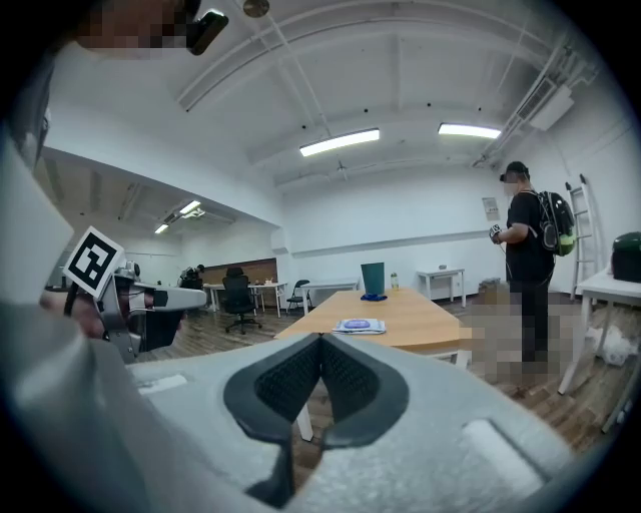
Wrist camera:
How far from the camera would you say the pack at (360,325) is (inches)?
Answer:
In camera coordinates, the pack at (360,325) has a depth of 23.1 inches.
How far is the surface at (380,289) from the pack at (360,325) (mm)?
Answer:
The distance from the surface at (380,289) to the pack at (360,325) is 746 millimeters.
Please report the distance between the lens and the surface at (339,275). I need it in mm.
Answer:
The camera sees the surface at (339,275) at a depth of 3422 millimeters.
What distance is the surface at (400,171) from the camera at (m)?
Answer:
In this image, the depth of the surface at (400,171) is roughly 2.948 meters.
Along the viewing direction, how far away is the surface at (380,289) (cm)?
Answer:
Looking through the camera, the surface at (380,289) is about 125.2 centimeters away.
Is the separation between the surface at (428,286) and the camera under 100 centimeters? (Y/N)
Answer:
N.
